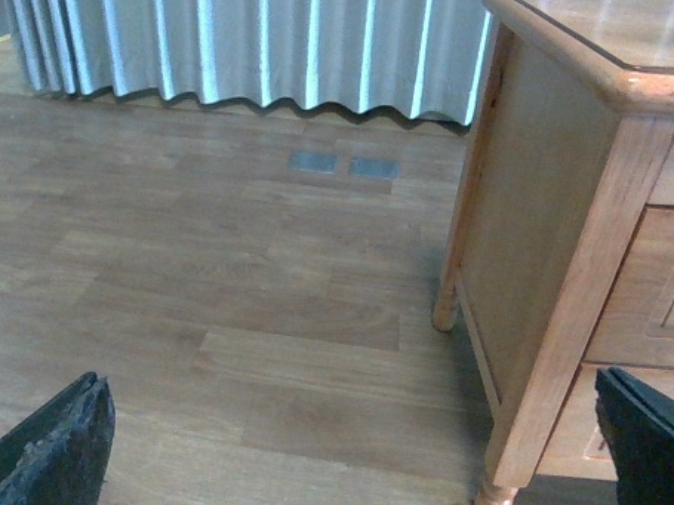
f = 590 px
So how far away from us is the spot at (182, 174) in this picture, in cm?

152.7 centimetres.

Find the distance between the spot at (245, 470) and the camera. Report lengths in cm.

Around 72.4 centimetres.

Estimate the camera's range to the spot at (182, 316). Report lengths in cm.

Somewhere near 98.9 centimetres.

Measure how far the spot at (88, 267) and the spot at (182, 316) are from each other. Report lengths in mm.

That's roughly 254 millimetres.

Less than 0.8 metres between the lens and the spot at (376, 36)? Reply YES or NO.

NO.

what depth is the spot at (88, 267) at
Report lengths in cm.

I'd say 109.8 centimetres.

